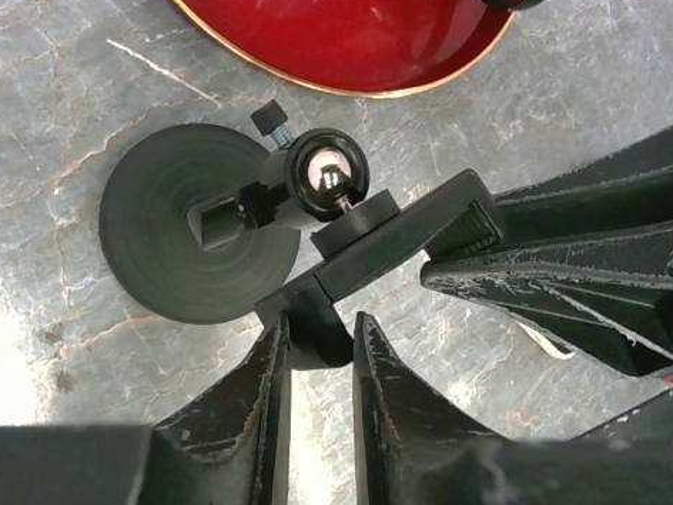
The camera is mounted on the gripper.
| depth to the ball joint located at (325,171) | 15.8cm |
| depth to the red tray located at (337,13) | 35.5cm |
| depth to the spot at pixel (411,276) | 37.8cm |
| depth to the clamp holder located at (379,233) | 15.0cm |
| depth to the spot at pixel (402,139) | 37.7cm |
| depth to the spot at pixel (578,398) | 44.0cm |
